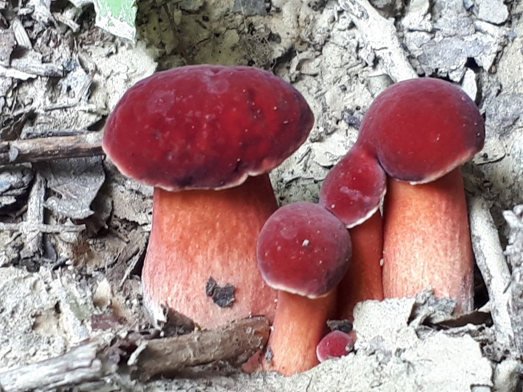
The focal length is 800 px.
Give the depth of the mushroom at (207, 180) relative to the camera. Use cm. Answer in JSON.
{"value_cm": 21}
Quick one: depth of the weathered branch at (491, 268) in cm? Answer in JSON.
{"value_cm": 24}
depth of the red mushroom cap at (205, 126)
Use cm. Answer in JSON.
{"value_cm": 21}
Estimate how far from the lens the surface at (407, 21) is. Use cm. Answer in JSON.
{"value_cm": 31}
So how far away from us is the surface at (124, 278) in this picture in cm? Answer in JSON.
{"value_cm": 26}
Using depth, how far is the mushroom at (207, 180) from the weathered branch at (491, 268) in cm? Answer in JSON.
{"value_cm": 9}
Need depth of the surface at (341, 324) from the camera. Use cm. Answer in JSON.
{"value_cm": 23}
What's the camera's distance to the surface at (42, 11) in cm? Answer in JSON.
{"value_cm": 29}
